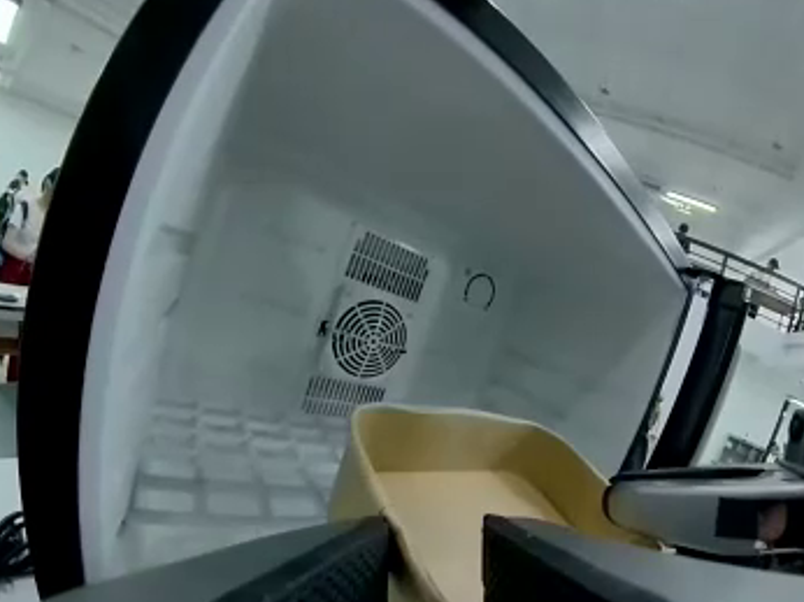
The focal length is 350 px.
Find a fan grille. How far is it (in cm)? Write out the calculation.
Position in the image: (370, 328)
Opposite edges: (369, 301), (369, 377)
Span in pixels = 377 - 301 = 76 px
Real span ≈ 7.9 cm
Depth = focal length × real span / span in pixels = 350 × 7.9 / 76 = 36.4 cm
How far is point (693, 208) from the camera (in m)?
4.705
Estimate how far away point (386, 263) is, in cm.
34.3
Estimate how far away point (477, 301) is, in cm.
41.8
